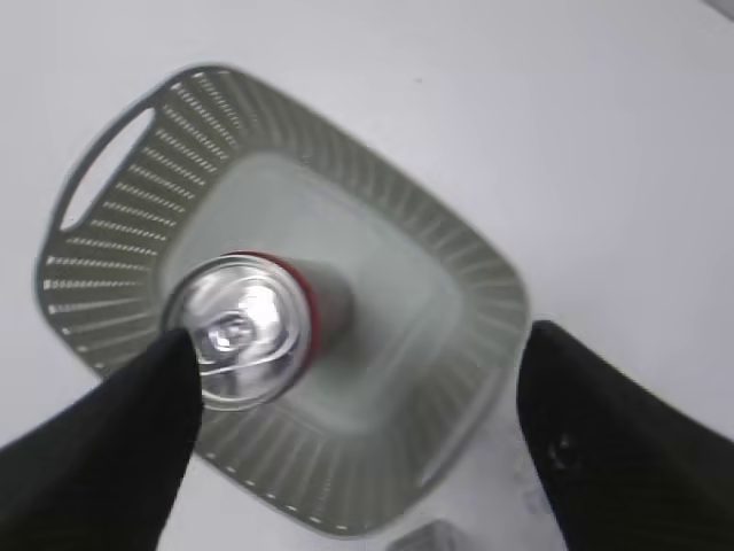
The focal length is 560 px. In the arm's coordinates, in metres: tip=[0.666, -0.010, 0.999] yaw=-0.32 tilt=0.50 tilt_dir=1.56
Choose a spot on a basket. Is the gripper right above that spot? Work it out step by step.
Basket: pixel (233, 169)
Spot straight below the gripper: (417, 312)
Gap right in the picture: about -0.115 m
Gap up in the picture: about 0.090 m
Picture right, in the arm's axes = (cos(yaw), sin(yaw)) = (cos(-0.32), sin(-0.32)) = (0.949, -0.315)
Picture up, in the arm's axes = (-sin(yaw), cos(yaw)) = (0.315, 0.949)
Move = gap right * picture right + gap up * picture up = -0.115 * (0.949, -0.315) + 0.090 * (0.315, 0.949) = (-0.081, 0.122) m
Goal = tip + move = (0.666, -0.010) + (-0.081, 0.122) = (0.585, 0.112) m
Distance to move = sqrt((-0.081)^2 + 0.122^2) = 0.146 m
Lined up (within 0.02 m)? 0.146 >= 0.02, so no
